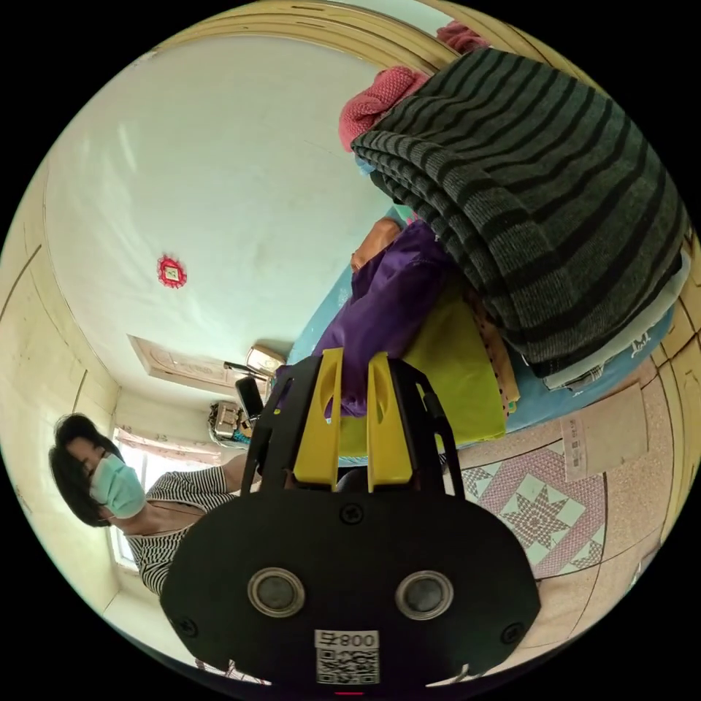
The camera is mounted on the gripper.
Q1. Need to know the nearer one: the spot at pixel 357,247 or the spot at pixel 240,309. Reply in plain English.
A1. Between the spot at pixel 357,247 and the spot at pixel 240,309, the one closer to the camera is the spot at pixel 357,247.

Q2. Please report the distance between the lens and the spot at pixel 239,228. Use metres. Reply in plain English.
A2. Seen from the camera, the spot at pixel 239,228 lies at a depth of 0.928 m.

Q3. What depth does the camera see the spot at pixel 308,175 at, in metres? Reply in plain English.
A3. In this image, the depth of the spot at pixel 308,175 is roughly 0.745 m.

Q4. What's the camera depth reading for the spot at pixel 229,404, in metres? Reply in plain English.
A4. The camera's distance to the spot at pixel 229,404 comes out to 3.060 m.

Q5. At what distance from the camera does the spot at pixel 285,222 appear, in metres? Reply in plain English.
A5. The z-distance from the camera to the spot at pixel 285,222 is 0.947 m.

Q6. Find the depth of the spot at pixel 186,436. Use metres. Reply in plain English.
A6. The camera sees the spot at pixel 186,436 at a depth of 2.949 m.

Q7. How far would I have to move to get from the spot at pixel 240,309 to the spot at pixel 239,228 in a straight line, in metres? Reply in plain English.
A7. The real-world distance between the spot at pixel 240,309 and the spot at pixel 239,228 is approximately 0.685 m.

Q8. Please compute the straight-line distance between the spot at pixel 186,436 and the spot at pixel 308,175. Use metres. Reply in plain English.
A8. distance from the spot at pixel 186,436 to the spot at pixel 308,175 is roughly 4.404 m

